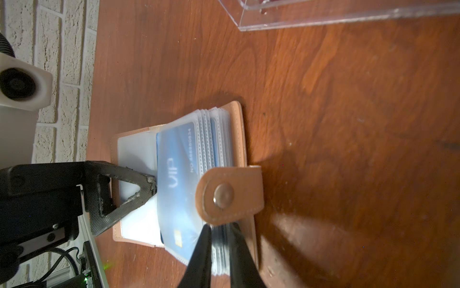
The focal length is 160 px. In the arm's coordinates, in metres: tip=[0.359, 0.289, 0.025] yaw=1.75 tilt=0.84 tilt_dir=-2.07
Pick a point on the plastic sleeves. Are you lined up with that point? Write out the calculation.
Plastic sleeves: pixel (211, 134)
Where the gripper would land if it went straight down: (223, 233)
Offset right in the picture ≈ -0.007 m
Offset up in the picture ≈ 0.054 m
Picture right, in the arm's axes = (cos(yaw), sin(yaw)) = (cos(1.75), sin(1.75)) = (-0.178, 0.984)
Picture up, in the arm's axes = (-sin(yaw), cos(yaw)) = (-0.984, -0.178)
Move = offset right × picture right + offset up × picture up = -0.007 × (-0.178, 0.984) + 0.054 × (-0.984, -0.178) = (-0.052, -0.017) m
Goal = tip + move = (0.359, 0.289) + (-0.052, -0.017) = (0.307, 0.272) m
Distance to move = √((-0.052)² + (-0.017)²) = 0.055 m
Lined up (within 0.02 m)? 0.055 ≥ 0.02, so no
